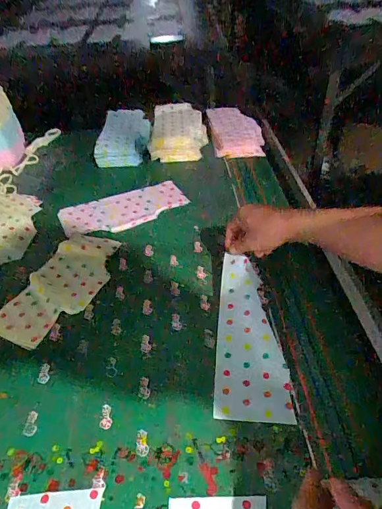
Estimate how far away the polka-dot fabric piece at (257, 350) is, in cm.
57.8
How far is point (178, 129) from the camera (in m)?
1.06
